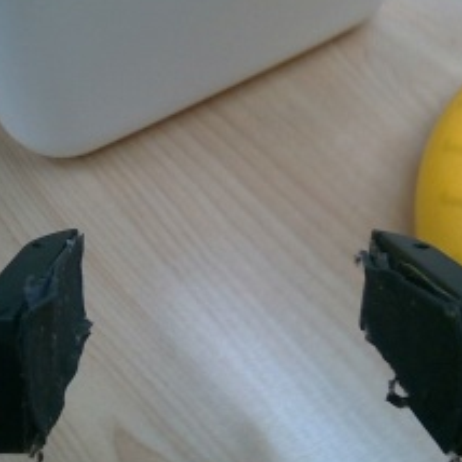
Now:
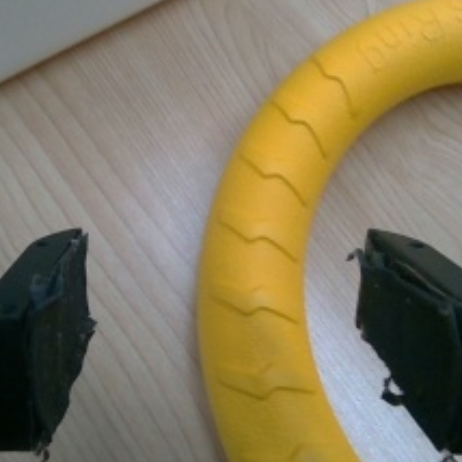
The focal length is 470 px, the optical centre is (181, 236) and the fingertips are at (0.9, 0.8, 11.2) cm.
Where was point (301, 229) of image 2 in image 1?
out of view
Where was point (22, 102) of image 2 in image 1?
[197, 130]
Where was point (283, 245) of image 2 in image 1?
out of view
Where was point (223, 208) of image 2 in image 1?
[447, 189]
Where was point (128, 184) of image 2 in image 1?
[313, 195]
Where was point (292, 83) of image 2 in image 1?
out of view
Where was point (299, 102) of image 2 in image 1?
out of view
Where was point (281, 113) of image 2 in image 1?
out of view
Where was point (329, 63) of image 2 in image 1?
out of view
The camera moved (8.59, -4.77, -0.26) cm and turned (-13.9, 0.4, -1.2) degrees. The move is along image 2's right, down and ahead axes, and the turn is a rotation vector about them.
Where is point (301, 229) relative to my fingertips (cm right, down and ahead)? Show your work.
Same point in image 1: out of view, so can't triangulate
Estimated depth ~ 17.0 cm
Right of the camera = (x - centre x) * depth / focal length = (301 - 181) * 17.0 / 470 = 4.3 cm
Down from the camera = (y - centre y) * depth / focal length = (229 - 236) * 17.0 / 470 = -0.3 cm
Offset = (right, down, depth) - fingertips = (4.3, -0.3, 17.0) - (0.9, 0.8, 11.2) = (3.4, -1.1, 5.8) cm
Between the fingers? no
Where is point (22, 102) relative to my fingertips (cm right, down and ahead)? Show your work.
Same point in image 1: (197, 130)
Lens distortion: small
Without the rotation = (197, 130) rotated by (13.9, -0.4, 1.2) degrees = (199, 1)
Disparity in x = 199 - 22 = 177 px
Pixels from centre = 199 - 181 = 18 px
Depth = (focal length * move right - pixels from centre * move ahead) / disparity = (470 * 8.59 - 18 * (-0.26)) / 177 = (4037.3 - (-4.68)) / 177 = 4041.98 / 177 = 22.8 cm
Right of the camera = (x - centre x) * depth / focal length = (22 - 181) * 22.8 / 470 = -7.7 cm
Down from the camera = (y - centre y) * depth / focal length = (102 - 236) * 22.8 / 470 = -6.5 cm
Offset = (right, down, depth) - fingertips = (-7.7, -6.5, 22.8) - (0.9, 0.8, 11.2) = (-8.6, -7.3, 11.6) cm
Between the fingers? no
